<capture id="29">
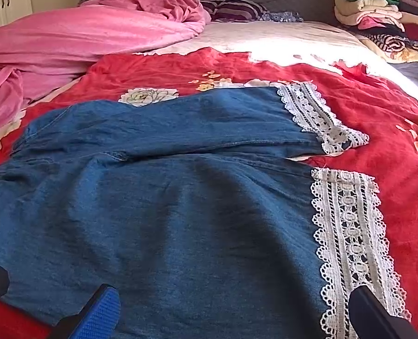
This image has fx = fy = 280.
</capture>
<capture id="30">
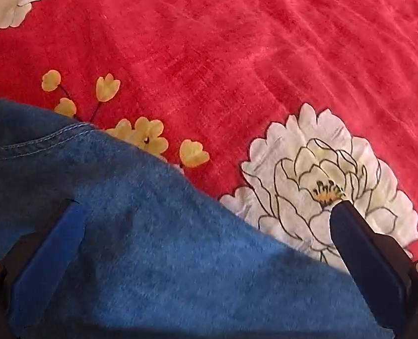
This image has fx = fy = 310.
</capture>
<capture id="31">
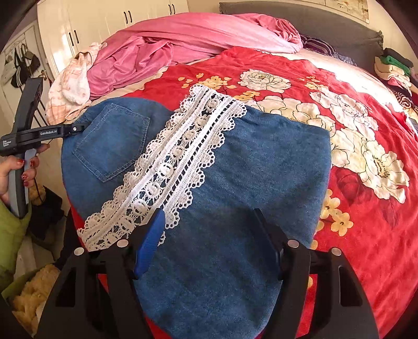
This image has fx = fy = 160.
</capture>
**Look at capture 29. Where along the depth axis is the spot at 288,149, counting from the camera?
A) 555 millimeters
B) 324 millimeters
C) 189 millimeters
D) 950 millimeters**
B)

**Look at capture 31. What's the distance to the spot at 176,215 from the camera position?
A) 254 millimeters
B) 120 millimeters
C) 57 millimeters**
B)

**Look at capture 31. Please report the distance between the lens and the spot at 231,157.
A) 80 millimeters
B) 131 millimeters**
B)

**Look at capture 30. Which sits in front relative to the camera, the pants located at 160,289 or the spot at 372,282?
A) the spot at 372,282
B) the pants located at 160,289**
A)

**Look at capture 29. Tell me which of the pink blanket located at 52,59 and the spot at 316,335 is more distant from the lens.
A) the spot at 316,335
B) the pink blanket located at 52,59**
B)

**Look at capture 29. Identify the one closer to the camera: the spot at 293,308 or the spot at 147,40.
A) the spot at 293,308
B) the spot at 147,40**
A)

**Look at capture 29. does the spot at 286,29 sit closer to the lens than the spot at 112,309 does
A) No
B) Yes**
A)

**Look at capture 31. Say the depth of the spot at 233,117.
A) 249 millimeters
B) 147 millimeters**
B)

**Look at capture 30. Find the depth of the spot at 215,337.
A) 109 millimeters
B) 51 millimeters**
A)

